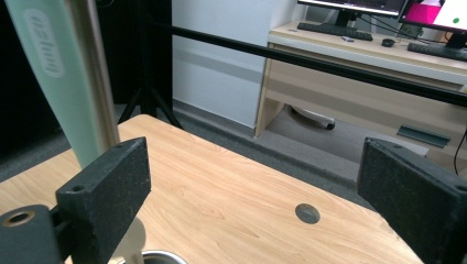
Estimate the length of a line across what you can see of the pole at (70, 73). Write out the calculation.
Real size ≈ 2.5 cm
Edge pixels: (40, 85), (105, 61)
Apparent size = √((105 - 40)² + (85 - 61)²) = 69 px
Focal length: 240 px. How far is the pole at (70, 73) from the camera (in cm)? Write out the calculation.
Distance = focal length · real size / apparent size = 240 · 2.5 / 69 = 8.7 cm
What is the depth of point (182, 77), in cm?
181.3
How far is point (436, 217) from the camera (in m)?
0.063
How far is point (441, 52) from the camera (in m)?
1.212
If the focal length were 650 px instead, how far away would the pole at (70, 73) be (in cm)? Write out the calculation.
Distance = focal length · real size / apparent size = 650 · 2.5 / 69 = 23.6 cm
